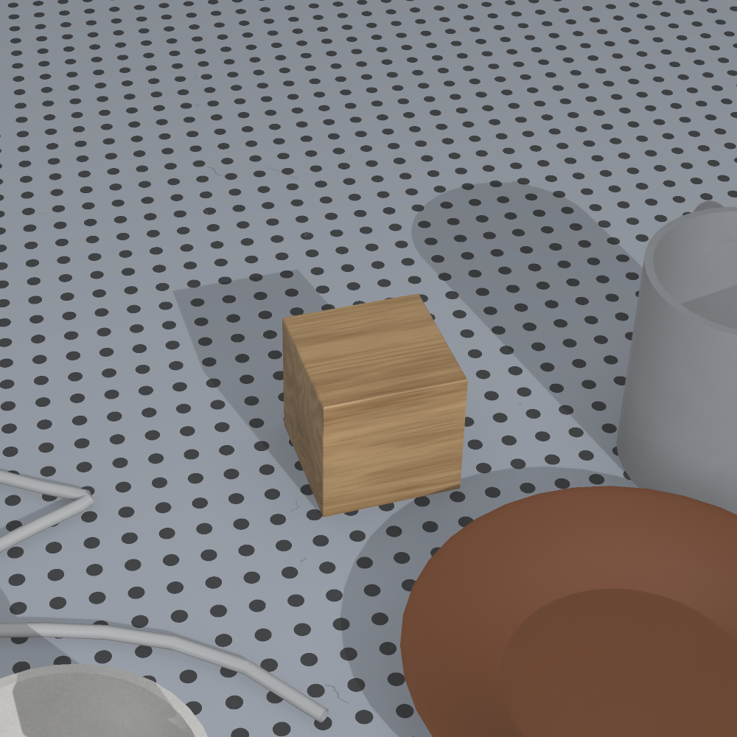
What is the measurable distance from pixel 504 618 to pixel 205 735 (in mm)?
157

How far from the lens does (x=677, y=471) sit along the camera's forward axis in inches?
23.57

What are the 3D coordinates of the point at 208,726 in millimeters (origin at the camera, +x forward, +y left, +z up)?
(531, 51, -114)

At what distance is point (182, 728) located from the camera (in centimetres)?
43.5

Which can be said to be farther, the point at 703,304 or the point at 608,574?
the point at 703,304

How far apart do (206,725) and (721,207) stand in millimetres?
272

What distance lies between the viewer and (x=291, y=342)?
0.601m

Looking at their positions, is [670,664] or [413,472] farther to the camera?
[413,472]

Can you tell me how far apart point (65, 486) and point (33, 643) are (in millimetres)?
70

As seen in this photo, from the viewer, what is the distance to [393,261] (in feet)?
2.384

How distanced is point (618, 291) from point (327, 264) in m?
0.125

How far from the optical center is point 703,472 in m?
0.593

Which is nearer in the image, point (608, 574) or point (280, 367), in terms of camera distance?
point (608, 574)

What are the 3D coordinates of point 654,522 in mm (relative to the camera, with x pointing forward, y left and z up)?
(582, -99, -54)

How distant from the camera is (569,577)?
57.4 cm

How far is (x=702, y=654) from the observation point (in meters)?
0.552

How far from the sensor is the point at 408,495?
0.610m
